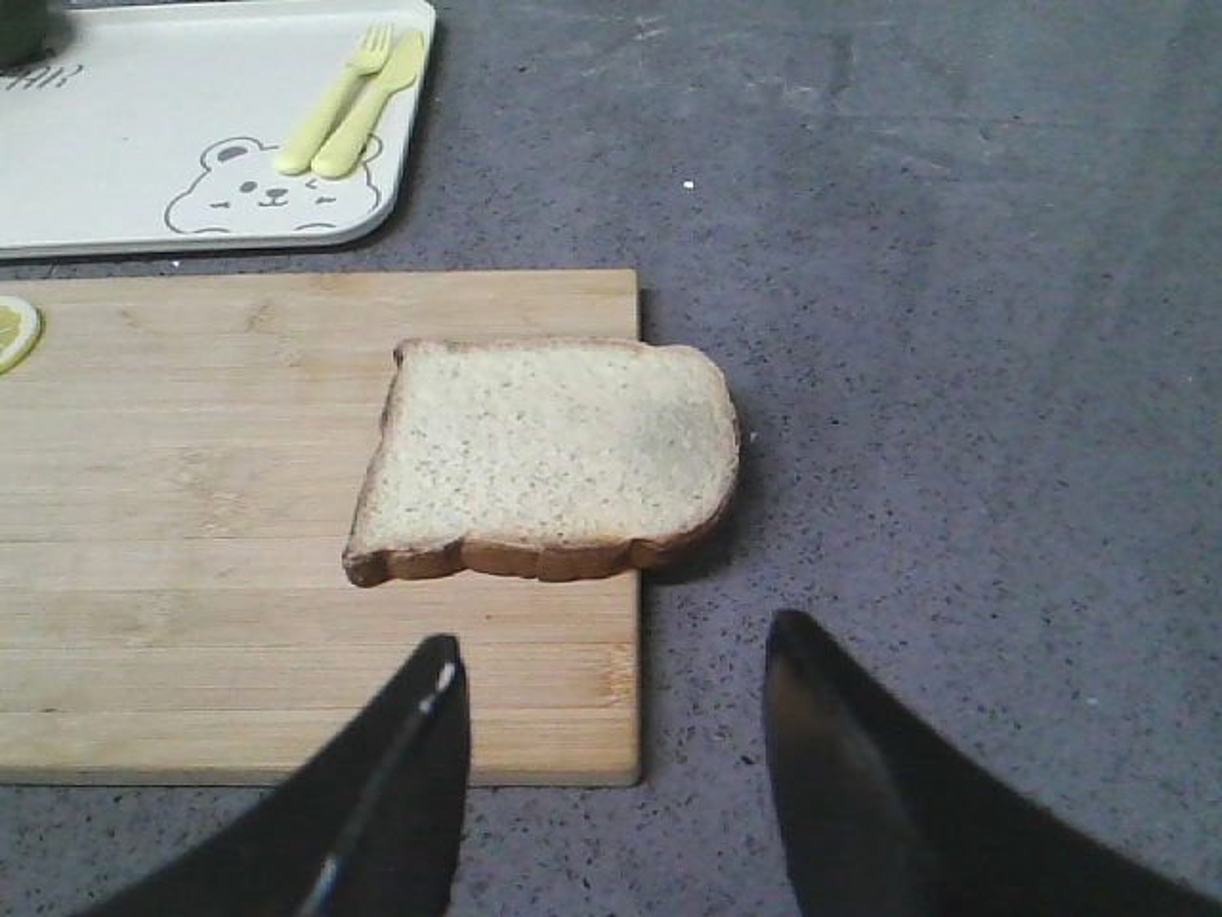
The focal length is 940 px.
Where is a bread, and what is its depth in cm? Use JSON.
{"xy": [554, 459], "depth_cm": 35.0}
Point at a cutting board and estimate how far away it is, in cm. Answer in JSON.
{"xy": [188, 419], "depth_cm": 39.1}
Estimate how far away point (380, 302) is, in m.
0.43
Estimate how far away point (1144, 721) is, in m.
0.30
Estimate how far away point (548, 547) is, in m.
0.32
